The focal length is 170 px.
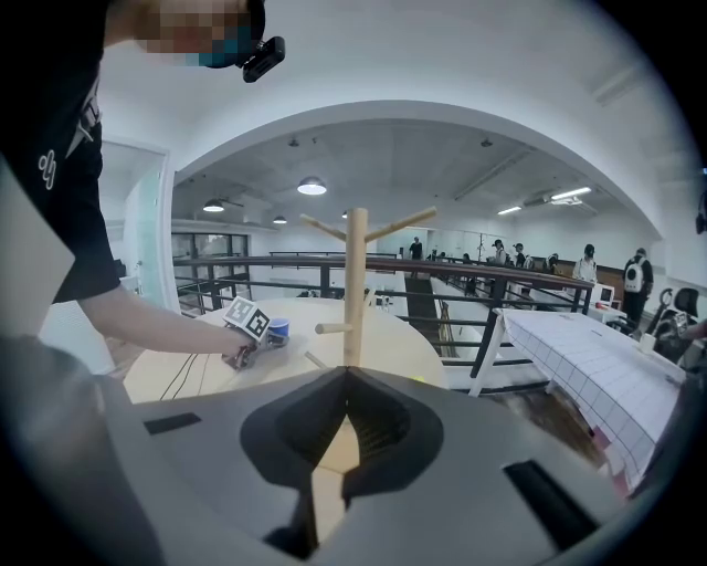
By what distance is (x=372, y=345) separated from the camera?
1.706 feet

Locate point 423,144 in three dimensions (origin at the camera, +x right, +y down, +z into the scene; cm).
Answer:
(158.9, -305.7, 278.6)

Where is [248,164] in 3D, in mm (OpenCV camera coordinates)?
(-2434, -2909, 3092)

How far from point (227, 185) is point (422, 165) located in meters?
5.572

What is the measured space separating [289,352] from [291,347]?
26mm

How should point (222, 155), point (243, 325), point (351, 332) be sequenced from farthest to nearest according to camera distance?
point (222, 155) → point (243, 325) → point (351, 332)

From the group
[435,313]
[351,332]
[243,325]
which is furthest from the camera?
[435,313]

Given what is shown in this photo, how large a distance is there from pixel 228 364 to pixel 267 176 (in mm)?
5167

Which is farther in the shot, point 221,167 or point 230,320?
point 221,167

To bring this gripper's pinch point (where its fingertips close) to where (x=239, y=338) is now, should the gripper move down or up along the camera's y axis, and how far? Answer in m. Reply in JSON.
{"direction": "down", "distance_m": 0.064}

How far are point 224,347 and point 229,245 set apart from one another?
6424mm

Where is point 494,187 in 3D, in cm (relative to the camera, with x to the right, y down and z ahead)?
(454.8, -310.5, 381.8)

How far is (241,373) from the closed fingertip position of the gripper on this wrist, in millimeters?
398

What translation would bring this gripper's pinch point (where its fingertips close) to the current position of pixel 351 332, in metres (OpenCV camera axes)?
(0.009, -0.003, 0.071)

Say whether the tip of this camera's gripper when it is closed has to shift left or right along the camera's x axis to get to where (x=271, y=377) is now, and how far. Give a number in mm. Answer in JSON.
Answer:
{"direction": "left", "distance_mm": 184}

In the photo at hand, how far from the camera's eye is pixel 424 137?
2564 mm

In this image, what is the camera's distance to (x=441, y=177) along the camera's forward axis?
161.67 inches

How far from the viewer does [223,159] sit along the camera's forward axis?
267.3 centimetres

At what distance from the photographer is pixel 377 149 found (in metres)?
3.141

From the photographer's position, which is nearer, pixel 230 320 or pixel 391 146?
pixel 230 320

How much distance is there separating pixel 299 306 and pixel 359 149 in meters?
3.945

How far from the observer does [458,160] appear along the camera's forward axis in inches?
122.92

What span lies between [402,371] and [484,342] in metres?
1.115

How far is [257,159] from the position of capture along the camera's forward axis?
9.914ft

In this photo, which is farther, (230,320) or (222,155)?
(222,155)

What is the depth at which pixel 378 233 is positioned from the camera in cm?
15.0

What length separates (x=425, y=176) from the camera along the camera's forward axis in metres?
4.195
